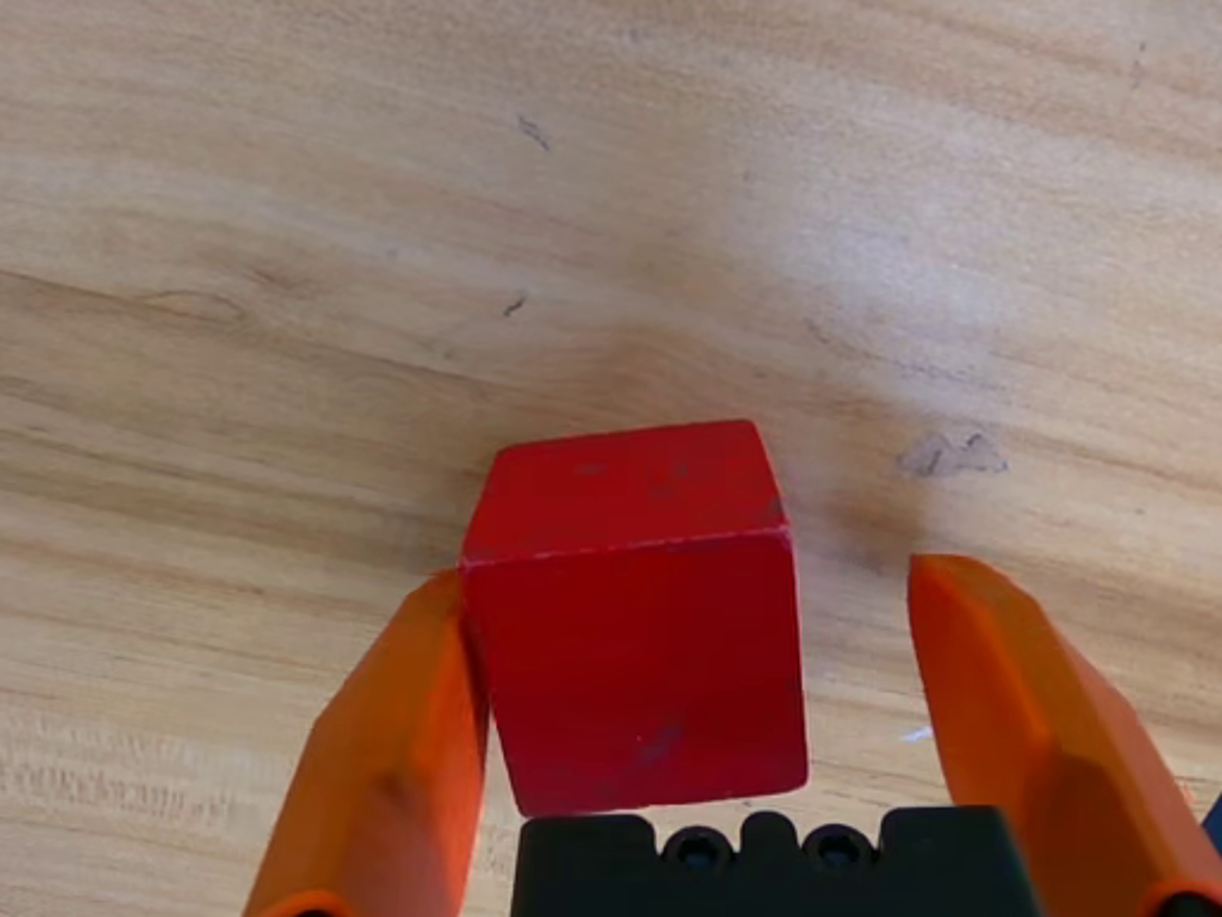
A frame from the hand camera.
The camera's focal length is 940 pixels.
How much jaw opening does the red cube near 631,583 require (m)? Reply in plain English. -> A grasp on the red cube near 631,583 requires a jaw opening of about 0.039 meters.
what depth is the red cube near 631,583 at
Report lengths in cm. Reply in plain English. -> Measured from the camera, the red cube near 631,583 is 11.1 centimeters away.
